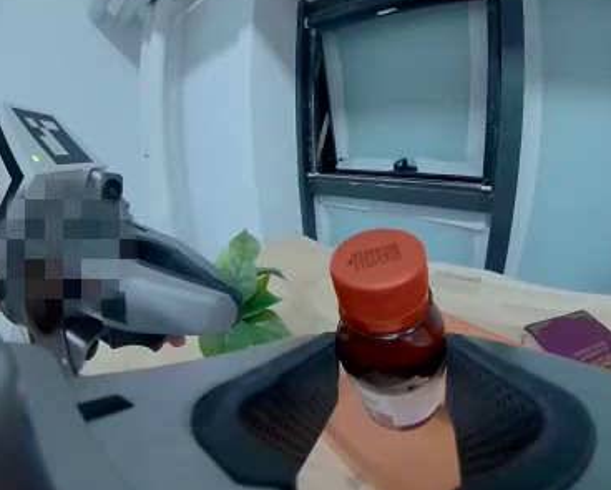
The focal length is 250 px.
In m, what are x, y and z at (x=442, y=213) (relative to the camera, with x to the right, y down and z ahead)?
(0.546, -0.122, 0.901)

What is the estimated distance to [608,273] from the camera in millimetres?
501

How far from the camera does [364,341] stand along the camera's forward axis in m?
0.099

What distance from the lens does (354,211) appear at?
1.212 m

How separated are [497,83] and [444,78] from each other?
29.2cm

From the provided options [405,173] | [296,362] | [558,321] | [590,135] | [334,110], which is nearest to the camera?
[296,362]

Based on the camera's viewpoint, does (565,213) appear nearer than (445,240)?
Yes

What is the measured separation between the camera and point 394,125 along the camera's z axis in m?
1.038

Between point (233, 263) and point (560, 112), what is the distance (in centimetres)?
104.8

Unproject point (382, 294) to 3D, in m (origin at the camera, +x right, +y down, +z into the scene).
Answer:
(0.024, 0.017, 0.079)

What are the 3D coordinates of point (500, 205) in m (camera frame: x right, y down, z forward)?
(0.644, -0.124, 0.660)

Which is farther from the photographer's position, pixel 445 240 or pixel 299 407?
pixel 445 240

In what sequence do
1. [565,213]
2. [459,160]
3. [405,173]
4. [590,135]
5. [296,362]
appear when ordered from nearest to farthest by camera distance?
[296,362]
[590,135]
[565,213]
[459,160]
[405,173]

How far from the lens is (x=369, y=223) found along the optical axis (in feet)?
3.873

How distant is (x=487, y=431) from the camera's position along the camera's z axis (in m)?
0.065

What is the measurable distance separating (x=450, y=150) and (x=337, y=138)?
1.986ft

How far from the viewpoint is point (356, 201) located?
1174mm

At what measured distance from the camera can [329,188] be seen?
47.07 inches

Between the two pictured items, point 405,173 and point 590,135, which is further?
point 405,173

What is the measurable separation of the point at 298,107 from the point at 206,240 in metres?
0.948

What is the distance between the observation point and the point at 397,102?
97.2 centimetres

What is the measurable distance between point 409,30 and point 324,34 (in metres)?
0.442

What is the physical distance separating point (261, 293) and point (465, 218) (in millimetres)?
831
